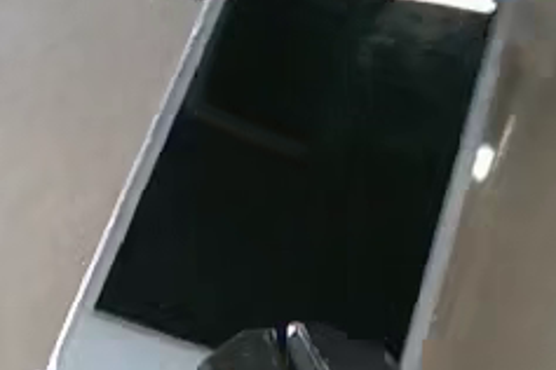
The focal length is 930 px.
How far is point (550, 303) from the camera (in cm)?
16.9
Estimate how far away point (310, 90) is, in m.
0.165
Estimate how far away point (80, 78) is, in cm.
20.1
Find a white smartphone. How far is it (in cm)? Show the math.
Location: (299, 183)
Edges: (148, 137), (451, 234)
Size in the image = √((451 - 148)² + (234 - 137)²) = 318 px
True size ≈ 5.4 cm
Distance from the camera = focal length · true size / size in the image = 930 · 5.4 / 318 = 15.8 cm
